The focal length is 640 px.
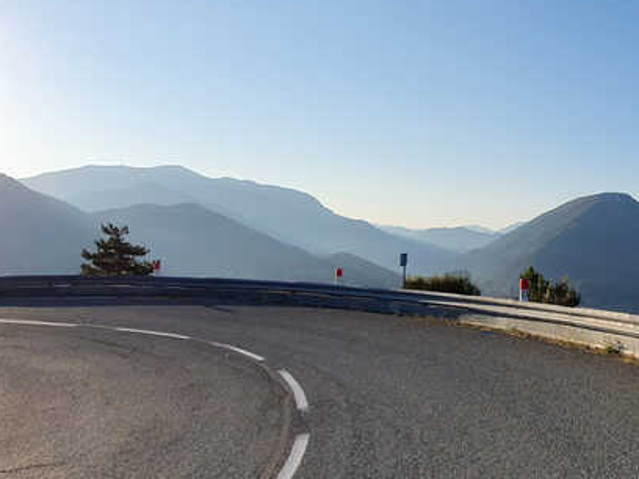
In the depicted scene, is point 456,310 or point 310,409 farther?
point 456,310

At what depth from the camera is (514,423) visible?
271 inches

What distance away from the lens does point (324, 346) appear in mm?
12059

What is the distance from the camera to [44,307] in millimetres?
18535

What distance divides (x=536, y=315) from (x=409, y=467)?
8971 millimetres

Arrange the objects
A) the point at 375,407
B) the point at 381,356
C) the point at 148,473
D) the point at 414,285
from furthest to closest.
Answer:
the point at 414,285
the point at 381,356
the point at 375,407
the point at 148,473

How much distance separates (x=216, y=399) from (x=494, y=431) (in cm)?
321

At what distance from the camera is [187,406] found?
24.3ft

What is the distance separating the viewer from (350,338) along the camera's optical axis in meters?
13.1

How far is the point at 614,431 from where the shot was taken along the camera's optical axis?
6677 millimetres

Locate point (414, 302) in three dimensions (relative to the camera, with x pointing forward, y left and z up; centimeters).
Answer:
(1741, -249, -172)

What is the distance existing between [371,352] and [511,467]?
19.5ft

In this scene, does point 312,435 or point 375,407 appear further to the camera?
point 375,407

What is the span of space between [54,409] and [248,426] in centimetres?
253

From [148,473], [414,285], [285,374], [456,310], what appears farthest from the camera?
[414,285]

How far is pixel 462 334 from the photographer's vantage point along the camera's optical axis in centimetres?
1386

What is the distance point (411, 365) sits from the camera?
1016cm

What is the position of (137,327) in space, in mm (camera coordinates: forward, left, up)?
(14405, 4210, -2050)

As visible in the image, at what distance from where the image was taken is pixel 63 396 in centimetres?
801

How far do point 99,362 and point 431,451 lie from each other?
6404 millimetres

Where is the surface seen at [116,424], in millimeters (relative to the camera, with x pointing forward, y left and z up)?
(6618, 2144, -1960)

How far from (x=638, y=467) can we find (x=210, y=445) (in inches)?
144

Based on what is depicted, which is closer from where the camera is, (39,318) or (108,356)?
(108,356)
